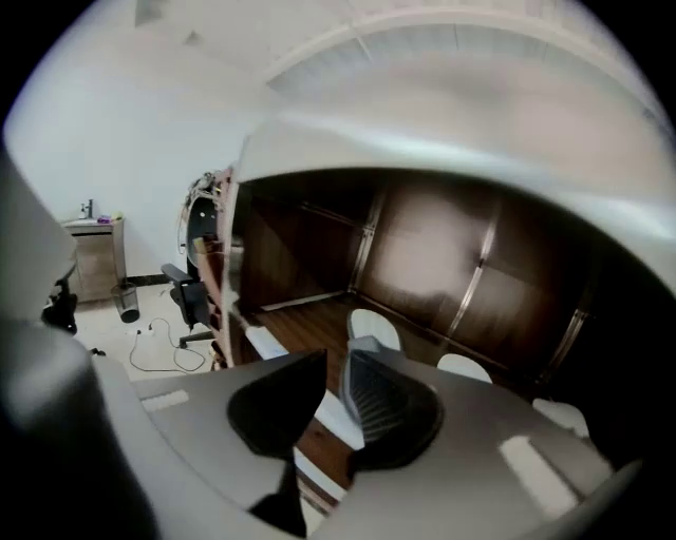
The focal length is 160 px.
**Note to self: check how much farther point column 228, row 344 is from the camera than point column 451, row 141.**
7.7 in

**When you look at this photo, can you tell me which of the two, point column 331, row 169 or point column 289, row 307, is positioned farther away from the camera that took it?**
point column 289, row 307

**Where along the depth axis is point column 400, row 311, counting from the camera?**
18.9 in

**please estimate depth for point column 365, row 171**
4.8 in

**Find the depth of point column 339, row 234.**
17.7 in

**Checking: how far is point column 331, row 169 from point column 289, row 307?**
11.3 in

